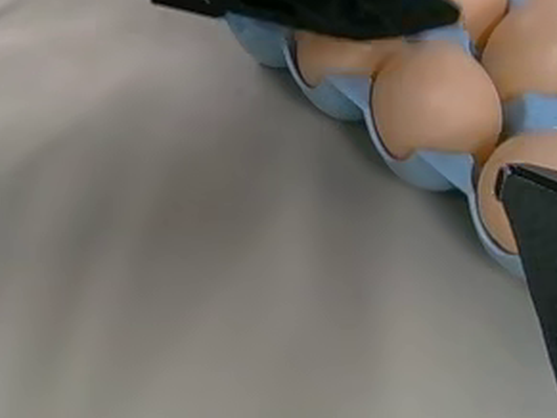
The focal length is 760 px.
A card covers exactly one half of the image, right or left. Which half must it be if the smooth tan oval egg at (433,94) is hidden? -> right
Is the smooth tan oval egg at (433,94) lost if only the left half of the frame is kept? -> yes
